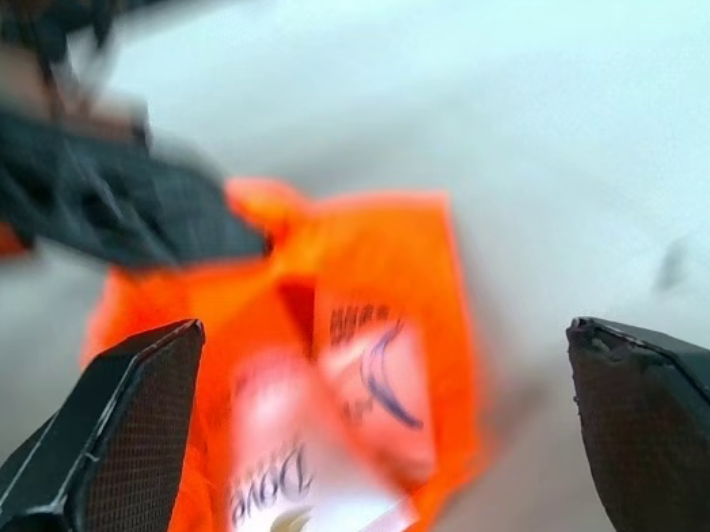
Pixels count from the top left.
| camera depth of the spot at pixel (94, 519) (inches) | 2.3 |
| the spot at pixel (672, 490) camera depth (inches) | 2.8 |
| the spot at pixel (68, 415) z distance from camera (inches) | 2.5 |
| Euclidean the spot at pixel (94, 519)–the spot at pixel (695, 444) (inches) | 2.8 |
| the spot at pixel (637, 426)–the spot at pixel (68, 415) distance (inches) | 3.1 |
| the spot at pixel (655, 445) range from camera (inches) | 2.9 |
| true distance the spot at pixel (678, 528) to the spot at pixel (672, 490) (inches) | 0.2 |
| range to the spot at pixel (637, 426) (inches) | 3.1 |
